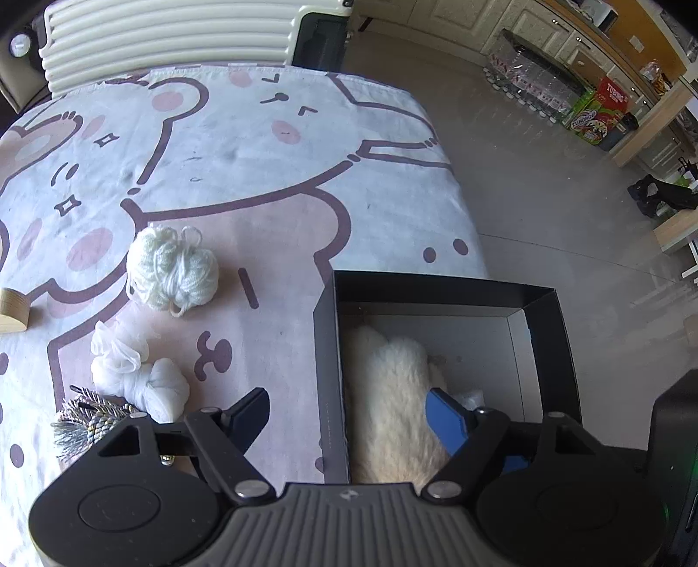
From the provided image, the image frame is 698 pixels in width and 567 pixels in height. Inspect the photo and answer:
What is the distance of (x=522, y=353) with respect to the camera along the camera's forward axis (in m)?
0.276

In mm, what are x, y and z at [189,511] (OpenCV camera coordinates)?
(-31, 38, 50)

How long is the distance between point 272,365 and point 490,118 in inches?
39.61

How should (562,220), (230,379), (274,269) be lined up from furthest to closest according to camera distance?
(562,220)
(274,269)
(230,379)

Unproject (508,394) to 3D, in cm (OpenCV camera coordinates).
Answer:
(14.8, 7.1, 26.7)

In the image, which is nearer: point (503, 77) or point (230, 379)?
point (230, 379)

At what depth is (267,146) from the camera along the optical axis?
0.298 m

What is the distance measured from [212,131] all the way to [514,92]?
1214 mm

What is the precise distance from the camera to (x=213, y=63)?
0.325 metres

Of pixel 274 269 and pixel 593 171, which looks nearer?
pixel 274 269

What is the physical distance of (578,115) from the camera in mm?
936

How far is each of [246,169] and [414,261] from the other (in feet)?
0.604

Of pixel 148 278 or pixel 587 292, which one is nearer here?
pixel 148 278

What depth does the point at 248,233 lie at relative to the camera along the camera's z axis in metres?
0.256

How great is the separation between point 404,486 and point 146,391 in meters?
0.173

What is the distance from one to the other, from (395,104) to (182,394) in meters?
0.438

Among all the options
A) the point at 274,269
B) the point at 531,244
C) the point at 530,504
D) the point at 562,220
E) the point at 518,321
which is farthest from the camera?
the point at 562,220

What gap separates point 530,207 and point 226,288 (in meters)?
0.727

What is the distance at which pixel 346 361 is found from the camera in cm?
18.9

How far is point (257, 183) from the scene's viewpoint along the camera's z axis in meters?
0.277

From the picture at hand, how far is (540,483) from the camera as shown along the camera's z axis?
0.056m

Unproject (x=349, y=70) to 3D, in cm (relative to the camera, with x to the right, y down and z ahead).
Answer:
(0.5, -68.4, 71.0)

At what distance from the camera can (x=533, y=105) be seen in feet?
3.104
